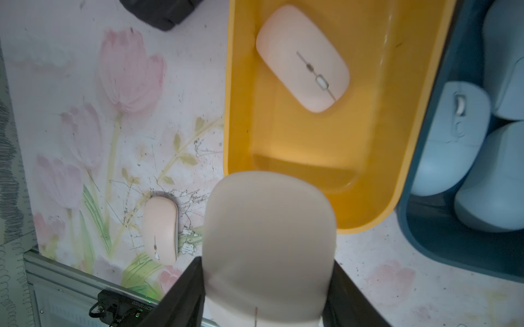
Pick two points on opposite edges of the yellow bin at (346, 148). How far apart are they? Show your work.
Real span ≈ 16.2 cm
Edges: (225, 110), (422, 117)
Span in the image = √((422 - 225)² + (117 - 110)²) = 197 px
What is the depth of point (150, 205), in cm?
28.1
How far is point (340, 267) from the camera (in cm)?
8.1
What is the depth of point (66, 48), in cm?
27.3
